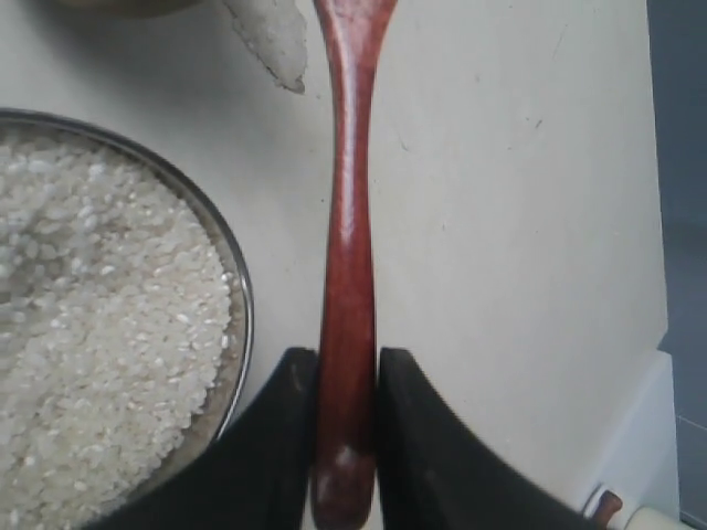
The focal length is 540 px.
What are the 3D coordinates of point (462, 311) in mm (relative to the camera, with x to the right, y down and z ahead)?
(78, 49, 386)

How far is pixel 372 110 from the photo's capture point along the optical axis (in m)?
0.286

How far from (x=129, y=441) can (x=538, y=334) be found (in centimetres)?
37.9

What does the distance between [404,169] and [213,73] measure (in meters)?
0.128

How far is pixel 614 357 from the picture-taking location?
61.2 centimetres

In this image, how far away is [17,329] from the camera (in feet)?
0.506

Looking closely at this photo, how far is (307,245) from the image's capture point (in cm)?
27.7

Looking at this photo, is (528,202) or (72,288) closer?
(72,288)

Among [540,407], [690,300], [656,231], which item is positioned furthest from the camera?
[690,300]

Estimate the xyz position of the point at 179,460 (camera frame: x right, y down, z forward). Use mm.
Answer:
(-58, 74, 185)

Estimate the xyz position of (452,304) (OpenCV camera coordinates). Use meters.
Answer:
(0.069, 0.043, 0.376)

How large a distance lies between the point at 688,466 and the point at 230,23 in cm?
118.3

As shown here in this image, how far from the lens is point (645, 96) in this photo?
50.8cm

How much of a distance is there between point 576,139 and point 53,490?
41.5 centimetres

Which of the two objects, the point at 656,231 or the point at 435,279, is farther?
the point at 656,231

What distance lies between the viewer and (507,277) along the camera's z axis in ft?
1.369

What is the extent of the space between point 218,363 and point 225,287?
1.10 inches

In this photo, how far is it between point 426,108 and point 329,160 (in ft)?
0.249

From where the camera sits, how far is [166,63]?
209 millimetres

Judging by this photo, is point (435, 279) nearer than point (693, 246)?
Yes

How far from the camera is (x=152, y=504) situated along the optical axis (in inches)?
2.49

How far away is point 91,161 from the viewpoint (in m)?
0.145

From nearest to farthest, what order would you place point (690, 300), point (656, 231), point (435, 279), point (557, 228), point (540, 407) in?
point (435, 279)
point (557, 228)
point (540, 407)
point (656, 231)
point (690, 300)
